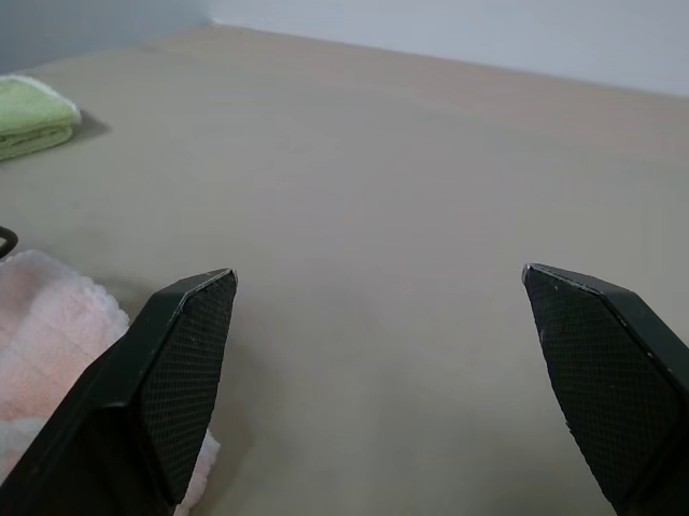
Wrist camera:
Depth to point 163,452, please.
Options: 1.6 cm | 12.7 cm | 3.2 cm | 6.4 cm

6.4 cm

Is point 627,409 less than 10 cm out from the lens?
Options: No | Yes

Yes

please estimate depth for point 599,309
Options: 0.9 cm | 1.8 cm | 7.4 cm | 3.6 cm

7.4 cm

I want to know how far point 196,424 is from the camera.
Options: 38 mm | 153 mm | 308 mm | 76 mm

76 mm

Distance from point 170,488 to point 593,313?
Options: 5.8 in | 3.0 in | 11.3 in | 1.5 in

3.0 in

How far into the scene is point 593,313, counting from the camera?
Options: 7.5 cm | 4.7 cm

7.5 cm

